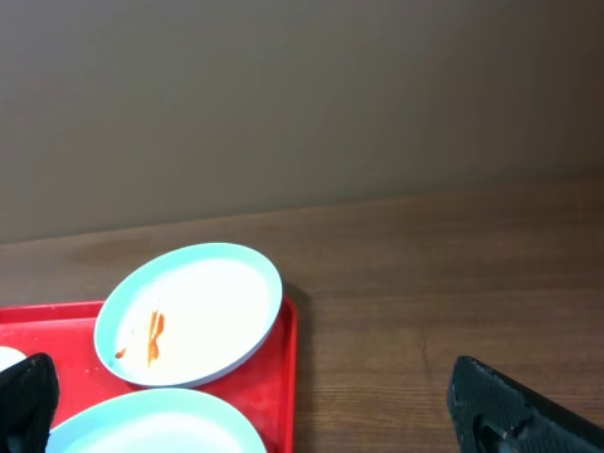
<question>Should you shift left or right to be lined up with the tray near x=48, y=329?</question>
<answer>left</answer>
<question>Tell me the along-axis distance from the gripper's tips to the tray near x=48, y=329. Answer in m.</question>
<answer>0.287 m</answer>
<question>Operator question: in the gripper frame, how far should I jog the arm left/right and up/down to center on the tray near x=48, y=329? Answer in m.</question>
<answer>left by 0.228 m / down by 0.220 m</answer>
